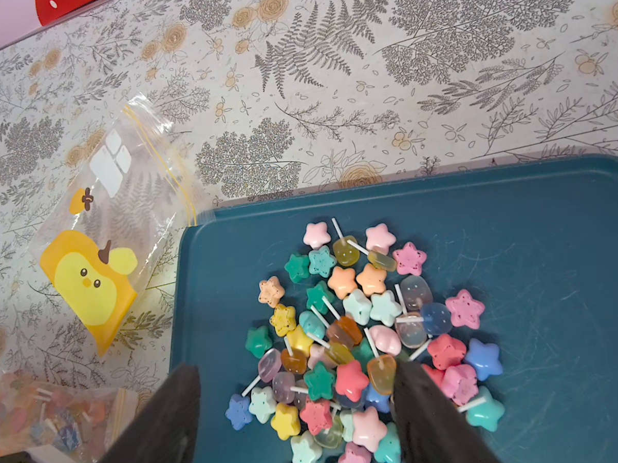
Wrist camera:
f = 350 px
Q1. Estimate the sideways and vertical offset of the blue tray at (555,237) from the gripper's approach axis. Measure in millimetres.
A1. Right 180 mm, down 47 mm

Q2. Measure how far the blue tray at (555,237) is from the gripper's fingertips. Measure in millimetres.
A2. 232 mm

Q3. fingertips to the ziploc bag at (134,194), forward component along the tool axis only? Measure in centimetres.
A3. 31 cm

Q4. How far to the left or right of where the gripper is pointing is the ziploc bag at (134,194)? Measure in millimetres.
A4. Left 197 mm

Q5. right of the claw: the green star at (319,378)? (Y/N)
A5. Y

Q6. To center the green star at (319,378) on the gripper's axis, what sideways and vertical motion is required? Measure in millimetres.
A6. Right 17 mm, down 139 mm

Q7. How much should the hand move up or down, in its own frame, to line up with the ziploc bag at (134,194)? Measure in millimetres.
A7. Down 104 mm

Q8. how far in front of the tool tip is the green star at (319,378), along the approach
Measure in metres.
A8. 0.11 m

